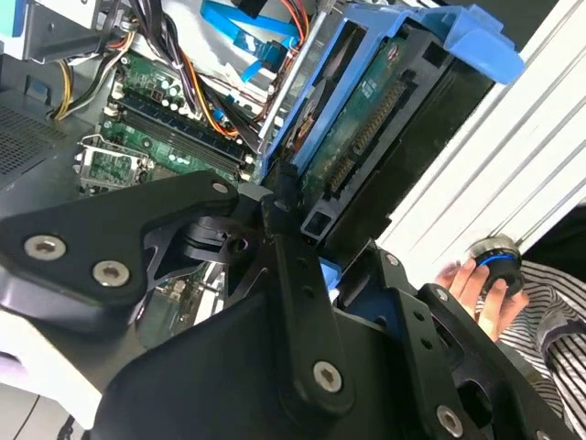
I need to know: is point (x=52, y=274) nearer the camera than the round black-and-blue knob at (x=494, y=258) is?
Yes.
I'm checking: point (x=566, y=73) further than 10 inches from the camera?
Yes.
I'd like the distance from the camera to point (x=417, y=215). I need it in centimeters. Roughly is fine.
46 centimeters, roughly.
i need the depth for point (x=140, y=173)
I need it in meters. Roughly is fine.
Its depth is about 0.41 meters.
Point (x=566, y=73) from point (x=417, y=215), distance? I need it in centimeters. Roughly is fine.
Best guess: 21 centimeters.
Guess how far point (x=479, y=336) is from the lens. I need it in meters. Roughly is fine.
Approximately 0.11 meters.
